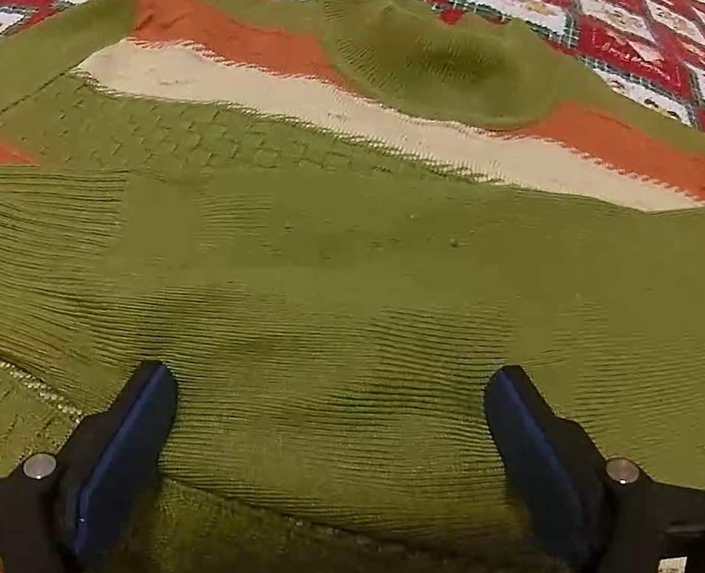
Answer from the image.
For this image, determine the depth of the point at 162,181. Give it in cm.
About 14.4 centimeters.
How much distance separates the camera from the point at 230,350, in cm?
It's roughly 10.9 centimeters from the lens.
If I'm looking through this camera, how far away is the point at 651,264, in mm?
143 millimeters or so.
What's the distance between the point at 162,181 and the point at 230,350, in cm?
Close to 6.9 centimeters.
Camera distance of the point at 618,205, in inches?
Roughly 6.3 inches.
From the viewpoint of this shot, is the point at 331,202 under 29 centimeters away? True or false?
True.
